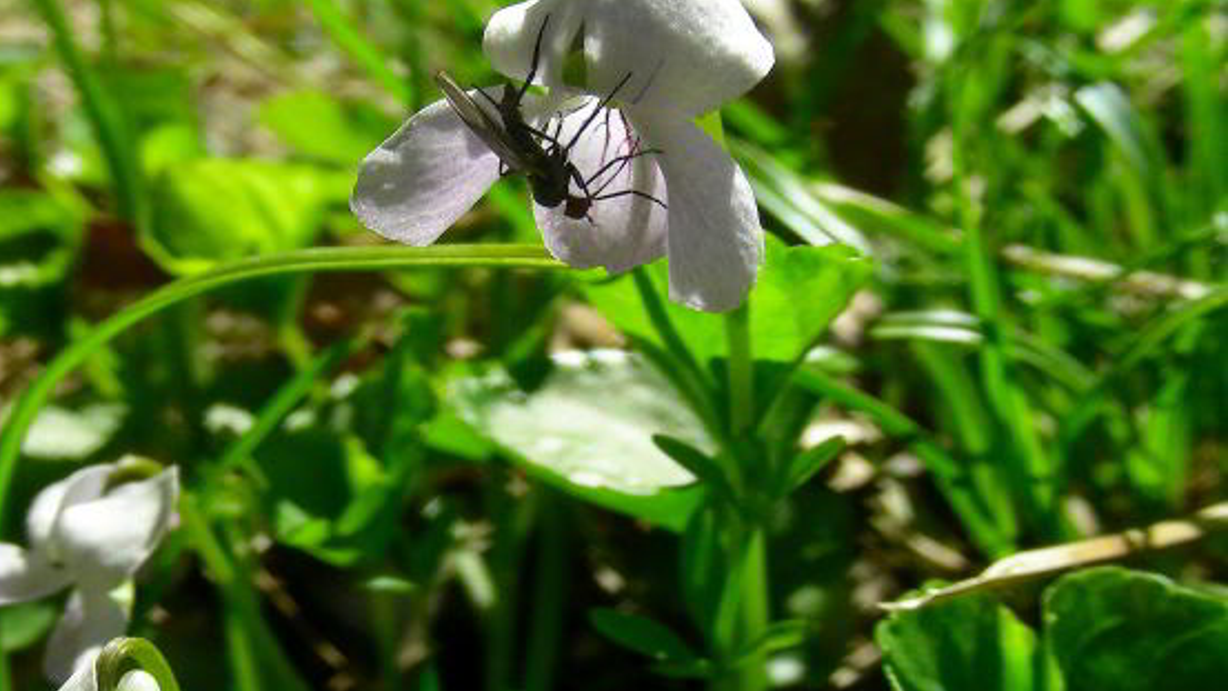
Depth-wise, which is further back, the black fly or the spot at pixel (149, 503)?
the spot at pixel (149, 503)

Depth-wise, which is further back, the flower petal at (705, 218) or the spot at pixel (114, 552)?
the spot at pixel (114, 552)

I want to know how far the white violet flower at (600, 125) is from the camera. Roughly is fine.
about 4 inches

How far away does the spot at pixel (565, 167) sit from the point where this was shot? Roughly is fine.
about 4 inches

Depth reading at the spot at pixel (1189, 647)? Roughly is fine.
about 4 inches

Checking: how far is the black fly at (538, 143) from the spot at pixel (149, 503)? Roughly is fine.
about 1 inch

